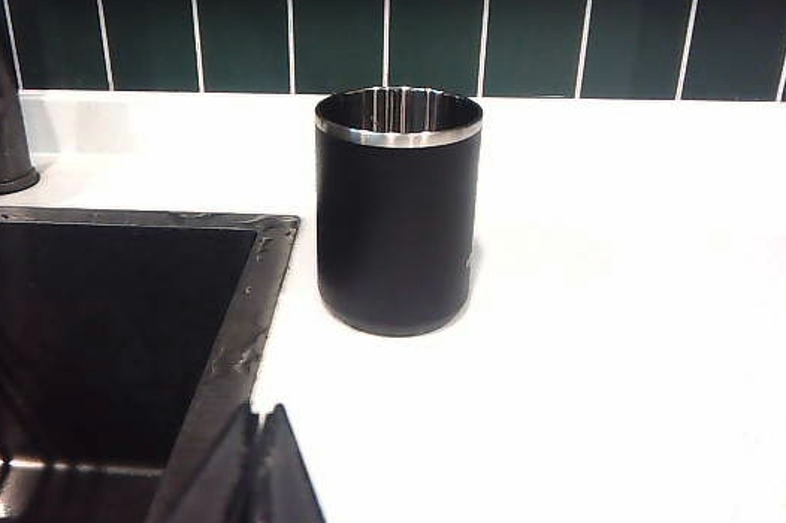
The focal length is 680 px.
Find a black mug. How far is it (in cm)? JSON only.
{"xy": [399, 147], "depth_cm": 30.7}
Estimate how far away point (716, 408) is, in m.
0.298
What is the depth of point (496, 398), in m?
0.305
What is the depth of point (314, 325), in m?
0.358
